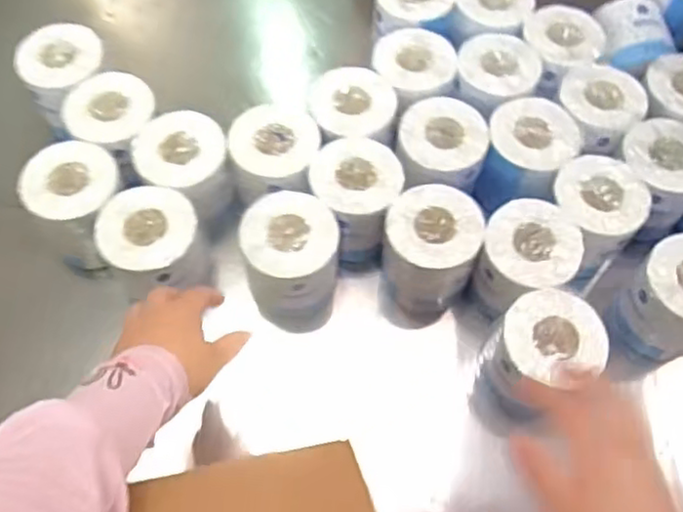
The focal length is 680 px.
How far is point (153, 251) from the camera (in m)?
0.68
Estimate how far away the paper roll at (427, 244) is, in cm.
75.4
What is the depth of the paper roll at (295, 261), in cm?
74.8
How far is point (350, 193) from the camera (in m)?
0.73
